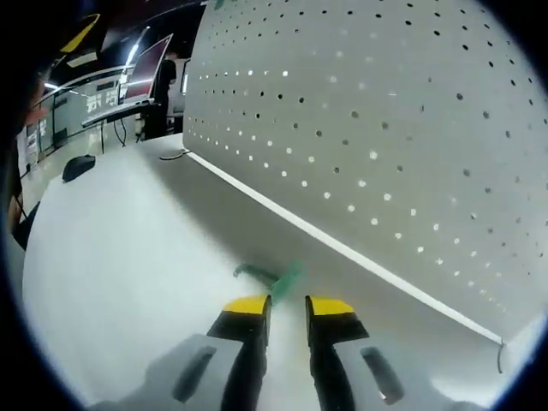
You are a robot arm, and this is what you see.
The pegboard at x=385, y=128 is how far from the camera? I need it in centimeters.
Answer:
11 cm
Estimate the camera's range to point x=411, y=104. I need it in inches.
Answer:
4 in
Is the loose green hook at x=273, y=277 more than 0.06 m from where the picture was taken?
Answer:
yes
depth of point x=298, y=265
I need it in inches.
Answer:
6 in
